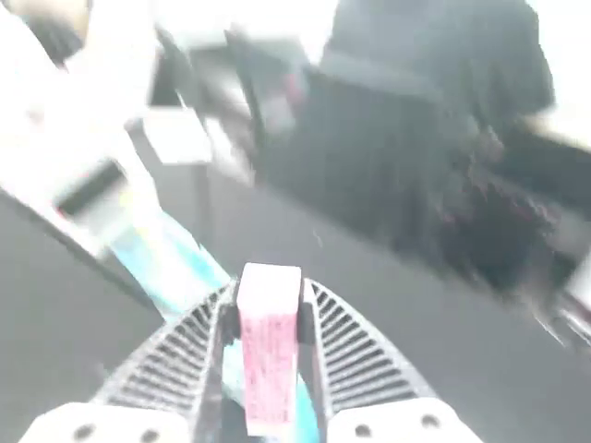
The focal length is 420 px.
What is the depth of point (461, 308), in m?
0.499
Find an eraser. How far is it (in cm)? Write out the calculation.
Location: (269, 370)
Edge pixels: (243, 351), (298, 354)
Span in the image = √((298 − 243)² + (354 − 351)²) = 55 px
Real span ≈ 1.7 cm
Depth = focal length × real span ÷ span in the image = 420 × 1.7 ÷ 55 = 13.0 cm
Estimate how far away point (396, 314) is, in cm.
48.0
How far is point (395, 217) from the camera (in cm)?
85.1
